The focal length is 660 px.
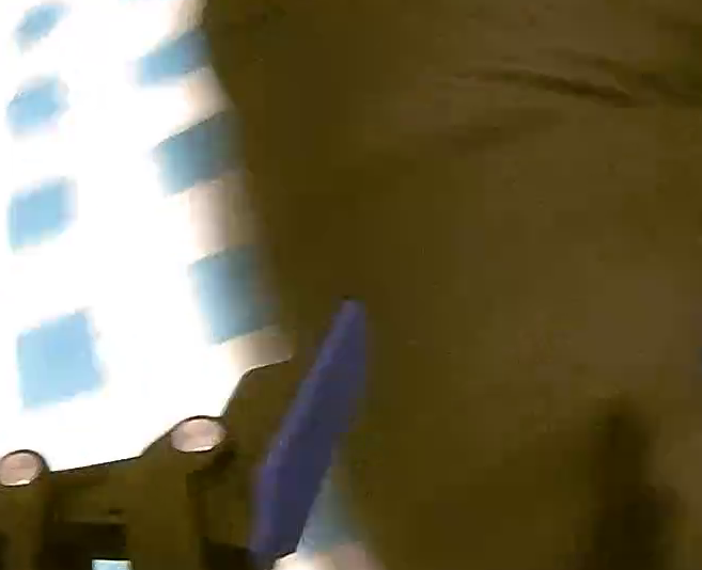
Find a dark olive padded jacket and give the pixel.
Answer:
(536,125)

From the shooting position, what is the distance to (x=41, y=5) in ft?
1.769

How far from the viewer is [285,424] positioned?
0.088 metres

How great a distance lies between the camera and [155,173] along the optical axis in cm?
43.3

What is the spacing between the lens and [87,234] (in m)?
0.407

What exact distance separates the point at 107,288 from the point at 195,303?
6.0 cm

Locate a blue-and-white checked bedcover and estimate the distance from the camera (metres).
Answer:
(1, 125), 0.474 metres

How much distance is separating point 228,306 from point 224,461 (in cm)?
29.5

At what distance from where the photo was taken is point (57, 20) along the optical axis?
20.88 inches

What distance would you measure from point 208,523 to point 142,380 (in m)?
0.293

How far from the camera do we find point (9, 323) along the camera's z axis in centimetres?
37.2

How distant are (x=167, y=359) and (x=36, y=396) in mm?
85

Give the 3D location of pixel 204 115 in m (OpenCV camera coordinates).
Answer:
(-0.109, -0.115, 0.458)

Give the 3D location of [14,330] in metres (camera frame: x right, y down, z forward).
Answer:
(-0.209, 0.038, 0.369)

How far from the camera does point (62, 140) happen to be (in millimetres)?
460

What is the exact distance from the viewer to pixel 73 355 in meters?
0.359
